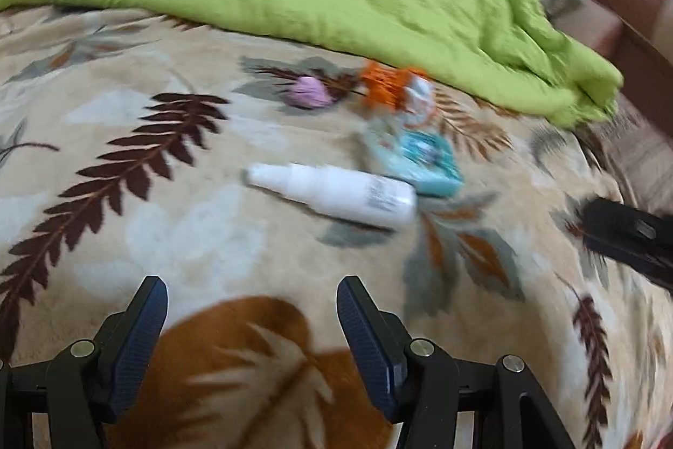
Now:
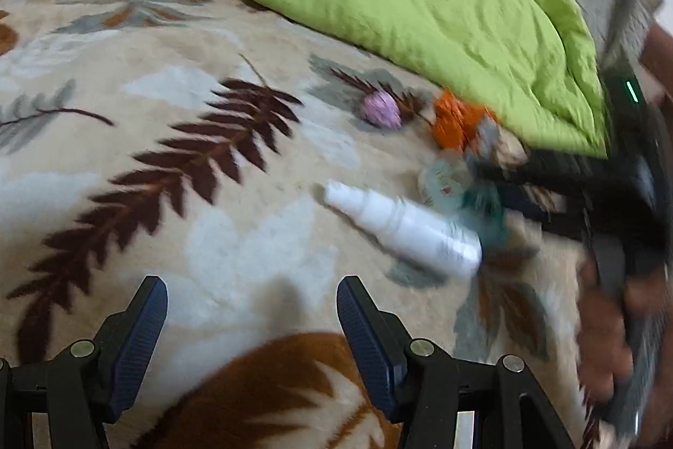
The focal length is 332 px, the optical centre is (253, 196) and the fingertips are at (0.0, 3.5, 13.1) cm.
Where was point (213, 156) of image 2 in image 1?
[146, 160]
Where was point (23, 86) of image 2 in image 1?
out of view
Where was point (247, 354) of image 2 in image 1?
[183, 321]
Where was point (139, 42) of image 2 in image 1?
[77, 76]
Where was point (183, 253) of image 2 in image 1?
[124, 243]
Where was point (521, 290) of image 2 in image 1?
[483, 236]
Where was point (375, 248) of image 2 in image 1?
[308, 216]
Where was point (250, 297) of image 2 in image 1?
[184, 273]
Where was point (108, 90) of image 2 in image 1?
[53, 122]
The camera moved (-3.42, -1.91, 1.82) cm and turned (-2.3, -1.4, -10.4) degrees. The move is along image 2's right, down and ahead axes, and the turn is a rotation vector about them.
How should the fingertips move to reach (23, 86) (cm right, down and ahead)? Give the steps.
Match in image 1: out of view, so can't triangulate
Depth ≈ 17.8 cm
Right of the camera ≈ -15.7 cm
Down from the camera ≈ -7.5 cm
From the fingertips = (right, down, depth) - fingertips = (-15.7, -7.5, 17.8) - (0.0, 3.5, 13.1) = (-15.7, -11.0, 4.7) cm
Between the fingers? no
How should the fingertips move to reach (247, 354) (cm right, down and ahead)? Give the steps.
Match in image 1: (183, 321)
Lens distortion: too large to triangulate
Depth ≈ 12.1 cm
Right of the camera ≈ -0.2 cm
Down from the camera ≈ 6.3 cm
From the fingertips = (right, down, depth) - fingertips = (-0.2, 6.3, 12.1) - (0.0, 3.5, 13.1) = (-0.2, 2.8, -1.0) cm
Between the fingers? no
